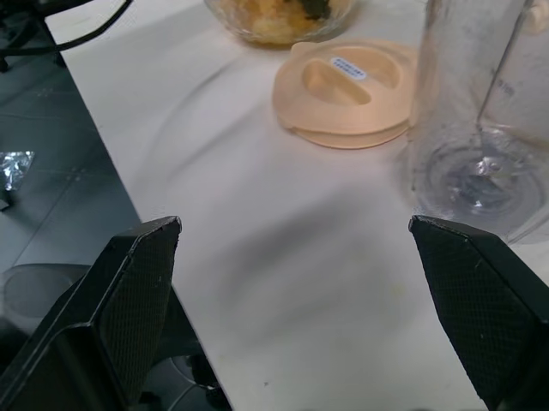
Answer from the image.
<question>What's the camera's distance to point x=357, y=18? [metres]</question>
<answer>0.367</answer>
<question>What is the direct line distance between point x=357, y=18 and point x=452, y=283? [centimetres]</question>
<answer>37.0</answer>
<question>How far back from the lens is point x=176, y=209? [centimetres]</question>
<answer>24.6</answer>
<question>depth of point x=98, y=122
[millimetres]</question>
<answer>326</answer>
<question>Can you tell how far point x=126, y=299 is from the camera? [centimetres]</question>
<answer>6.5</answer>
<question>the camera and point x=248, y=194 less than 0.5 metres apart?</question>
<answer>yes</answer>
